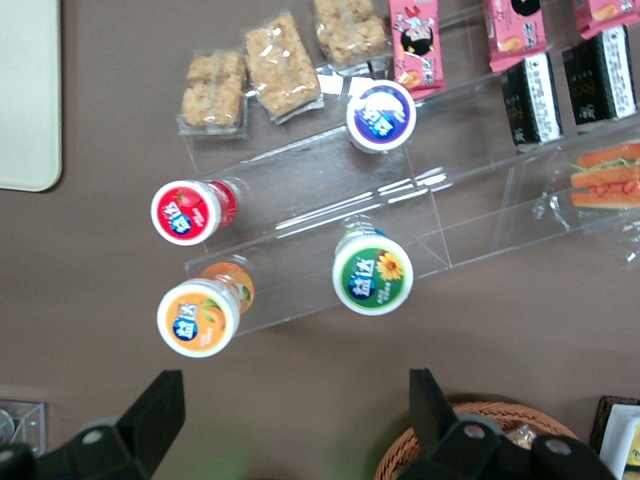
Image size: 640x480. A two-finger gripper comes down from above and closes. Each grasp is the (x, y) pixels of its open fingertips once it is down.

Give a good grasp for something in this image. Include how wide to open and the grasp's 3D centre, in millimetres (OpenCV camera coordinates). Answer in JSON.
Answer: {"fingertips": [[322, 285], [416, 248]], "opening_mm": 77, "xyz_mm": [34, 21, 295]}

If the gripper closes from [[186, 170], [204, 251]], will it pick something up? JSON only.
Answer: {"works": true}

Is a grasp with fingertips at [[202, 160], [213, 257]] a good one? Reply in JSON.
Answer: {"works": true}

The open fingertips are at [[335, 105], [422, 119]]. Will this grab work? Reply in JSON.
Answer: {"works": true}

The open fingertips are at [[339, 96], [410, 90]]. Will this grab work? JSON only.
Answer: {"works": true}

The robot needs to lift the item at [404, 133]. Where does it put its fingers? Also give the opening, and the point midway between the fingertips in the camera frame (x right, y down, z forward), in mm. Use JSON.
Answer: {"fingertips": [[340, 97], [413, 146]], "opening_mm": 77, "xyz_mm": [46, -104, 338]}

